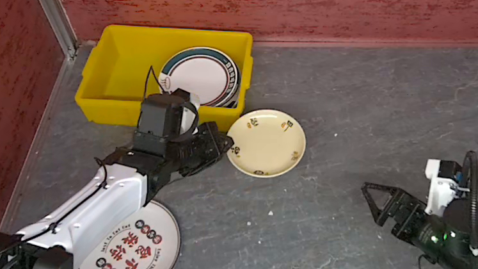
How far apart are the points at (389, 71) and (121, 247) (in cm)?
75.4
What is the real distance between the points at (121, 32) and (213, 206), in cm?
50.8
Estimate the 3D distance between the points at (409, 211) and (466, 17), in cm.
70.3
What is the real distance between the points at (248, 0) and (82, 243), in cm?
78.6
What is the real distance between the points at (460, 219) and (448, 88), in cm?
61.0
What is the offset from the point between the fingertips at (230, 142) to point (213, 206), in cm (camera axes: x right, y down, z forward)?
-4.1, 13.8, 6.0
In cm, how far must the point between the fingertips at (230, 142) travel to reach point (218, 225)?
17.3
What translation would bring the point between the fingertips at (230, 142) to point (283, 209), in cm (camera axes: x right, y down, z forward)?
10.4, 14.4, 6.1
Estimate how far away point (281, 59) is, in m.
1.225
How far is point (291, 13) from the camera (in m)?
1.198
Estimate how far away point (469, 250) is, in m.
0.587
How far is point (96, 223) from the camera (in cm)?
51.4
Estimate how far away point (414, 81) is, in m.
1.183
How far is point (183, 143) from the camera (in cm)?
75.9
